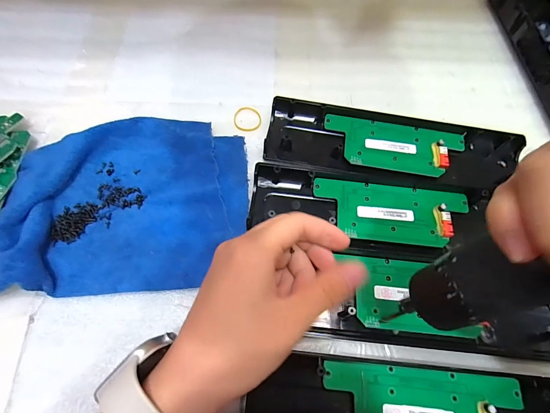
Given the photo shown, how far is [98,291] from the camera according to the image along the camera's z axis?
0.808 feet

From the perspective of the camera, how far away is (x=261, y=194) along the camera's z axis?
284 millimetres

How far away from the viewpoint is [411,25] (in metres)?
0.395

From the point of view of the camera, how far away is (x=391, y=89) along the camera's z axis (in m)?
0.344

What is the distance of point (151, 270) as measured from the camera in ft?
0.829

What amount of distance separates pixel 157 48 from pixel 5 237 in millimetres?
240

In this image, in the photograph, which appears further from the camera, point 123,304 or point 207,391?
point 123,304

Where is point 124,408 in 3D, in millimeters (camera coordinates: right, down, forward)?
(-70, 94, 146)

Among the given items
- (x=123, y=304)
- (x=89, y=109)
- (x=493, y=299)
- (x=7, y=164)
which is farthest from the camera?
(x=89, y=109)

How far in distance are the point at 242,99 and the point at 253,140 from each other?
56 millimetres

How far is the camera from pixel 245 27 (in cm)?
37.6

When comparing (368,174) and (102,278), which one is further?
(368,174)

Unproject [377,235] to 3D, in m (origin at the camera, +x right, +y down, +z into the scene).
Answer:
(0.087, 0.025, 0.268)

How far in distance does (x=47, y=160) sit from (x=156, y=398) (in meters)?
0.233

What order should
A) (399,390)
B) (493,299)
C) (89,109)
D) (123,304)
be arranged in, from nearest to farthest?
(493,299) < (399,390) < (123,304) < (89,109)

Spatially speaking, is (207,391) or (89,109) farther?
(89,109)

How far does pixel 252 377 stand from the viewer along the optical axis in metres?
0.153

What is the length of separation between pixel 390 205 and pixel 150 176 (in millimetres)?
218

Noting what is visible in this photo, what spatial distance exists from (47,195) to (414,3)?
481mm

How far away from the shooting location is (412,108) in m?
0.325

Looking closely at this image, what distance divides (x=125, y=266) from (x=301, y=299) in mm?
158

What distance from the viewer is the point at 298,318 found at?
0.165m

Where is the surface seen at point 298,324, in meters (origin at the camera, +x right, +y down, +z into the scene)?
(0.013, 0.062, 0.165)
